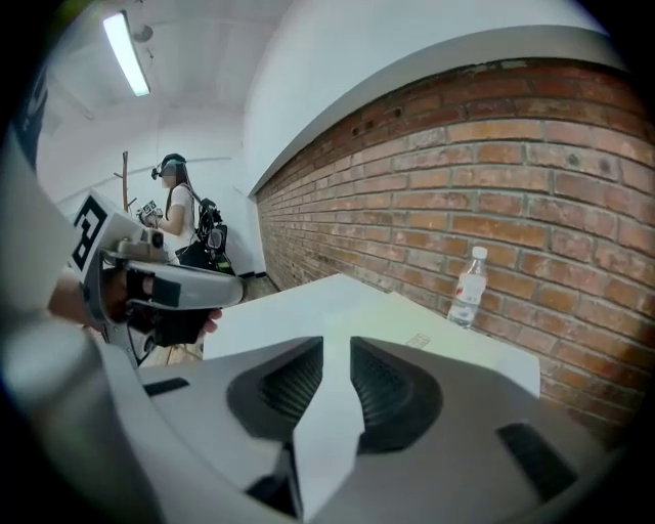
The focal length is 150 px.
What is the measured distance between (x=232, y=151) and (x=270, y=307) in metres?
2.83

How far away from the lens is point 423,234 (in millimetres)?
404

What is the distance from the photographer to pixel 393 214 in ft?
1.54

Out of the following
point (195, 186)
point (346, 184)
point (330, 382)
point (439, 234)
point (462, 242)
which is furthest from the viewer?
point (195, 186)

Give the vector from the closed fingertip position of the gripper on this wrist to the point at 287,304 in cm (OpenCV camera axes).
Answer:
(-14.8, 10.5, 41.5)

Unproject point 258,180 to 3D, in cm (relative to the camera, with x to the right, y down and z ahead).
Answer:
(-71.9, -78.7, 135.1)

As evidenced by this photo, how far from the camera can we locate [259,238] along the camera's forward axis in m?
2.50

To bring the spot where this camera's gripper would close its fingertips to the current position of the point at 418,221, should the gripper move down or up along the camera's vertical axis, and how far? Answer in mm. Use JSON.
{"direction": "up", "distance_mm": 164}

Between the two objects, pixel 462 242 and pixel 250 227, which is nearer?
pixel 462 242

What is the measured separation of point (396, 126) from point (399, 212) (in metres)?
0.28

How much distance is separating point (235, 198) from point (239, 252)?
2.979 ft

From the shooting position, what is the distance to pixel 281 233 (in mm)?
1461

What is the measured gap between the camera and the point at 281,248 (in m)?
1.54

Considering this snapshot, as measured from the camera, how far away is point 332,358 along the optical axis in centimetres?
31.1

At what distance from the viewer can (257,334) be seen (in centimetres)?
38.2

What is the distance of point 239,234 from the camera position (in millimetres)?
2347

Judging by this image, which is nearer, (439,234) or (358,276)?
(439,234)

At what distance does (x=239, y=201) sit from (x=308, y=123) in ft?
7.43

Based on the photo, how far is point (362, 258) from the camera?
0.63 metres

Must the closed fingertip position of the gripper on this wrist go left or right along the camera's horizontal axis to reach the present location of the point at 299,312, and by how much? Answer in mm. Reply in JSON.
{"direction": "left", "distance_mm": 96}

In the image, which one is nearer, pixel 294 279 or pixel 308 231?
pixel 308 231

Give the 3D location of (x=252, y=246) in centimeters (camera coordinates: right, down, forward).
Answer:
(-134.9, -23.6, 247.3)

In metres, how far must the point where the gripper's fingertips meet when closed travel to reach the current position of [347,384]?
0.24

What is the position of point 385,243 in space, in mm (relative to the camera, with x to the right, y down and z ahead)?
(191, -59, 522)

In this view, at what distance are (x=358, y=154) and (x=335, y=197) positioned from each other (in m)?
0.22

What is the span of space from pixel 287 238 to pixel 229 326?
103.9 cm

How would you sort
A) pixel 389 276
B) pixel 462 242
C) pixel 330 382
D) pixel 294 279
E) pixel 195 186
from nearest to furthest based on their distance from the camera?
1. pixel 330 382
2. pixel 462 242
3. pixel 389 276
4. pixel 294 279
5. pixel 195 186
